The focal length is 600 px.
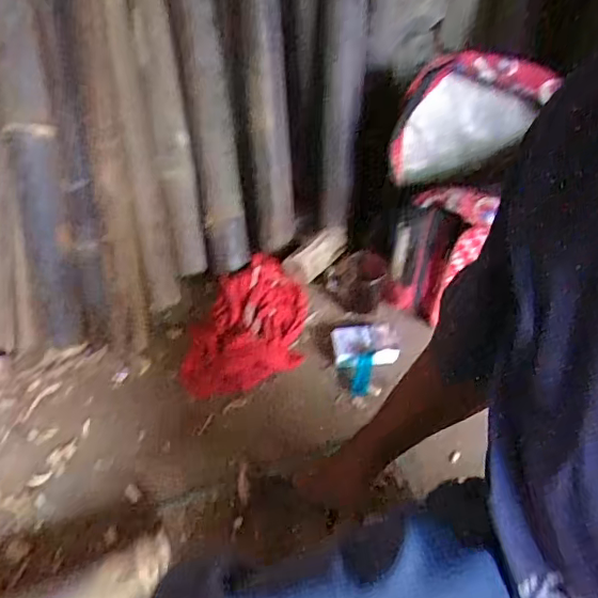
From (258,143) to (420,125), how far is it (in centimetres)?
29.0

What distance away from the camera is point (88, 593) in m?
0.644

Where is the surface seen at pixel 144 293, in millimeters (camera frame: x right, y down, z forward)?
(-248, -9, 957)

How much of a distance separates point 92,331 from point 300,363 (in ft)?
1.106

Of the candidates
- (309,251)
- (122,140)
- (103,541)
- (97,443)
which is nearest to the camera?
(103,541)

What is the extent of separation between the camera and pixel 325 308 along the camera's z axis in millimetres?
1010

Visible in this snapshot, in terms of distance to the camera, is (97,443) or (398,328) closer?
(97,443)

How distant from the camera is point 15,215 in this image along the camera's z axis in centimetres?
89.4

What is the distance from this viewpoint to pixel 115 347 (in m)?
0.944

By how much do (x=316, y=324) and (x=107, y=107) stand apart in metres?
0.455

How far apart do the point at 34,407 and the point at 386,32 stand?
841 millimetres

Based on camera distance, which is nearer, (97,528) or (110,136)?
(97,528)

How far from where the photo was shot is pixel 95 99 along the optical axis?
857mm

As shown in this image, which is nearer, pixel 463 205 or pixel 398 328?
pixel 463 205

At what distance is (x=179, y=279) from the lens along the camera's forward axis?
0.982m

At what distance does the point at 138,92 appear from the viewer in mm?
1020

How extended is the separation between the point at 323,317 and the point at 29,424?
1.548 ft

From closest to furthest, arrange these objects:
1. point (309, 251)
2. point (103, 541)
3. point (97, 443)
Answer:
point (103, 541)
point (97, 443)
point (309, 251)

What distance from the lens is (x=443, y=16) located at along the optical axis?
3.693 feet

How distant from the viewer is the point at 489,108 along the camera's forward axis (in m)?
0.892

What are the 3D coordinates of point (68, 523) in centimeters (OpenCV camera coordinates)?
(-28.5, 27.9, 73.9)

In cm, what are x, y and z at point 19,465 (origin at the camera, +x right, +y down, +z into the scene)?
(-37.8, 22.5, 80.7)

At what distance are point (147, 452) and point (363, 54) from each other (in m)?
0.749
